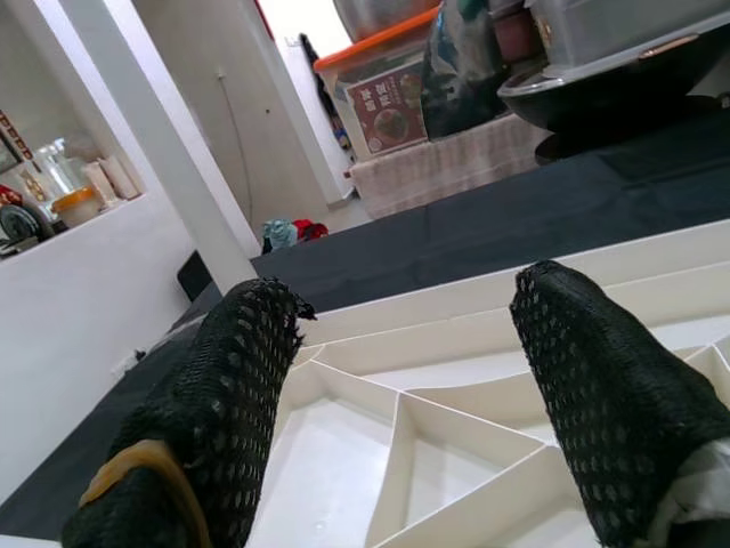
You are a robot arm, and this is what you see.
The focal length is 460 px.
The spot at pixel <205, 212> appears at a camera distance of 14 inches.
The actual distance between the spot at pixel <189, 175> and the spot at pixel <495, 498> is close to 12 inches.
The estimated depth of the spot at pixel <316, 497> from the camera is 10 inches.
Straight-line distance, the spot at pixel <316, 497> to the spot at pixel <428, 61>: 36 inches.
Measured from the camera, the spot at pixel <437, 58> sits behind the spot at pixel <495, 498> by 30 inches.
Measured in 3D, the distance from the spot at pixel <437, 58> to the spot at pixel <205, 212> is 30 inches.
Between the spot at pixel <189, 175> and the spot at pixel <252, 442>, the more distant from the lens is the spot at pixel <189, 175>.
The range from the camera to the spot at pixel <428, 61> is 38 inches.
